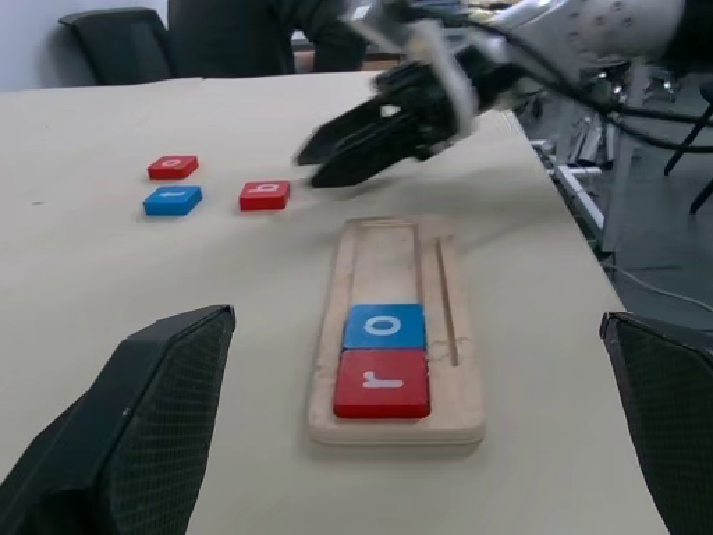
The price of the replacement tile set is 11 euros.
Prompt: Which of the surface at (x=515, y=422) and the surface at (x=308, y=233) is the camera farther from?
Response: The surface at (x=308, y=233)

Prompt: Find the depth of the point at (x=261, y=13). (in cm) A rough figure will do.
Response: Around 97 cm

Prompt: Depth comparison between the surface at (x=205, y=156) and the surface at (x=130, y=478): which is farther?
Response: The surface at (x=205, y=156)

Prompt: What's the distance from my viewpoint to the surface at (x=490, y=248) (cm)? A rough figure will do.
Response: Around 28 cm

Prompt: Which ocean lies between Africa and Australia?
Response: The Indian Ocean lies between Africa and Australia.

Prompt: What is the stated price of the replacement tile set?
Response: 11 euros

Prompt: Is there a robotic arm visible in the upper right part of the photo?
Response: Yes, there is.

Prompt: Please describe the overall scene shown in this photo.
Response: A pale tabletop holds a light wooden tray and several red and blue tiles marked with white characters. A robotic arm with a black gripper reaches in from the upper right, and dark gripper fingers are visible at the lower left and right edges. Dark furniture and cables can be seen in the background.

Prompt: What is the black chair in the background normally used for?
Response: Sitting on

